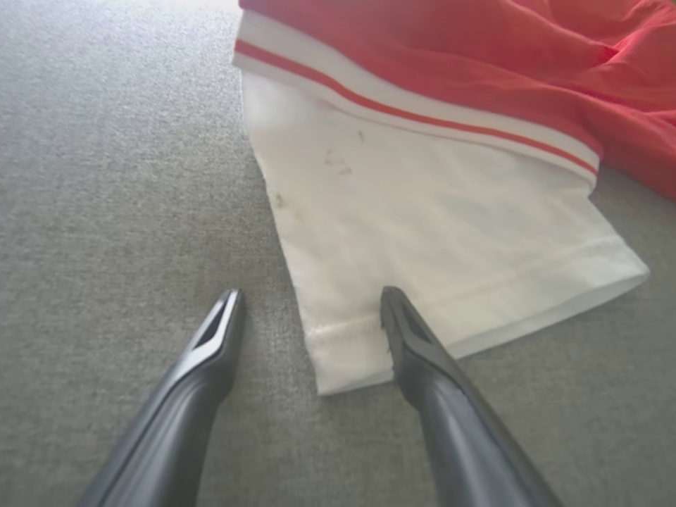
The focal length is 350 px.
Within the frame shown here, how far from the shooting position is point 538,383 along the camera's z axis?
0.109m

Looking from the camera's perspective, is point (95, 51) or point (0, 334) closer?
point (0, 334)

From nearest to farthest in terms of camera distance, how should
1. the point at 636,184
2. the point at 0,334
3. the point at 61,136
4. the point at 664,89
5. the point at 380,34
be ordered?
the point at 0,334 → the point at 61,136 → the point at 380,34 → the point at 636,184 → the point at 664,89

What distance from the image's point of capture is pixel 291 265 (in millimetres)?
100

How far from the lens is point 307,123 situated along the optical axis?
0.407ft

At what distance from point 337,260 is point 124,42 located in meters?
0.135

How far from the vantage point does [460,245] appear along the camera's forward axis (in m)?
0.116

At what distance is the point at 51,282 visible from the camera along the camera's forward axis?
82 millimetres

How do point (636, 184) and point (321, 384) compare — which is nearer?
point (321, 384)

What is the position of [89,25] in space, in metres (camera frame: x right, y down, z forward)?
(-0.111, -0.102, 0.138)

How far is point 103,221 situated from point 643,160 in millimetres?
215

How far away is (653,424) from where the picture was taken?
4.59 inches

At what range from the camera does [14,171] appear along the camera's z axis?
9.3cm

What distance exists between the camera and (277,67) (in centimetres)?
11.1

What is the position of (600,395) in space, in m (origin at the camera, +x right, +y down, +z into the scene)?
(0.083, 0.045, 0.115)

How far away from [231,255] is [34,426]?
0.196 feet

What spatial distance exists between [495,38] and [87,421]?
0.196m

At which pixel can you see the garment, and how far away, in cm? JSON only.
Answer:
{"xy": [439, 183], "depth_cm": 12.5}
